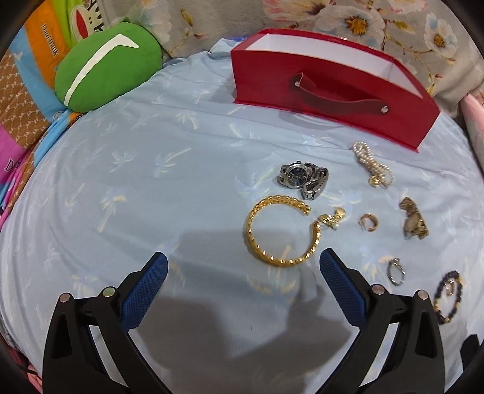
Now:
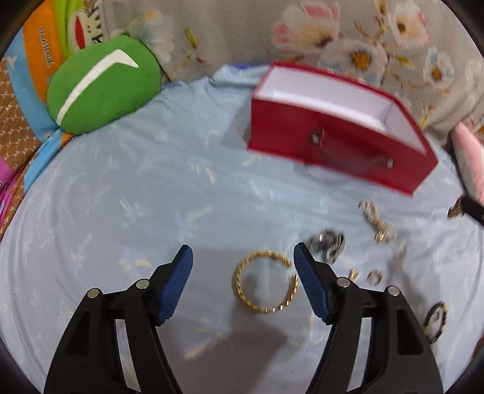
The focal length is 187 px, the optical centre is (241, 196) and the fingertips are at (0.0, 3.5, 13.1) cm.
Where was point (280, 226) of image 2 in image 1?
[256, 160]
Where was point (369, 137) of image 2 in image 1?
[354, 78]
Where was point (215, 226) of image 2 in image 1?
[190, 161]
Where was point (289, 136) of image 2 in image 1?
[271, 84]
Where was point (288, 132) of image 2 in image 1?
[270, 79]
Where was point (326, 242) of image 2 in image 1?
[303, 174]
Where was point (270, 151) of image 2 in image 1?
[257, 103]
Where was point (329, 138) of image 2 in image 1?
[312, 82]
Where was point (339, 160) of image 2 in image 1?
[326, 103]
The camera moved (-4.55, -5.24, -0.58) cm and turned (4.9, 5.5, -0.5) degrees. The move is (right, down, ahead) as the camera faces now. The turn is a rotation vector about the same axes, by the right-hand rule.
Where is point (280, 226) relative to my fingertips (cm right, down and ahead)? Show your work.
In image 1: (256, 160)
Lens distortion: small
Without the rotation = (256, 160) rotated by (-4.9, -5.5, 0.5) degrees = (238, 177)
Parallax in y = 177 − 226 = -49 px
Pixels from centre = 177 − 196 = -19 px
Depth = (focal length × move down − pixels from centre × move ahead) / parallax = (187 × (-5.24) − (-19) × (-0.58)) / (-49) = (-979.88 − 11.02) / (-49) = -990.9 / (-49) = 20.2 cm
Right of the camera = (x − centre x) × depth / focal length = (280 − 241) × 20.2 / 187 = 4.2 cm
Down from the camera = (y − centre y) × depth / focal length = (226 − 196) × 20.2 / 187 = 3.2 cm
From the fingertips = (right, down, depth) − fingertips = (4.2, 3.2, 20.2) − (0.0, 3.5, 13.1) = (4.2, -0.3, 7.1) cm
Is that point where the fingertips would close? no
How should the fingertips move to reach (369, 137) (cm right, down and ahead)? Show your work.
In image 1: (354, 78)
Lens distortion: significant, but it mostly cancels in the depth
Without the rotation = (354, 78) rotated by (-4.9, -5.5, 0.5) degrees = (327, 105)
Parallax in x = 327 − 369 = -42 px
Pixels from centre = 327 − 241 = 86 px
Depth = (focal length × move right − pixels from centre × move ahead) / parallax = (187 × (-4.55) − 86 × (-0.58)) / (-42) = (-850.85 − (-49.88)) / (-42) = -800.97 / (-42) = 19.1 cm
Right of the camera ≈ 16.4 cm
Down from the camera ≈ -7.7 cm
From the fingertips = (right, down, depth) − fingertips = (16.4, -7.7, 19.1) − (0.0, 3.5, 13.1) = (16.4, -11.2, 6.0) cm
Is that point where the fingertips would close? no
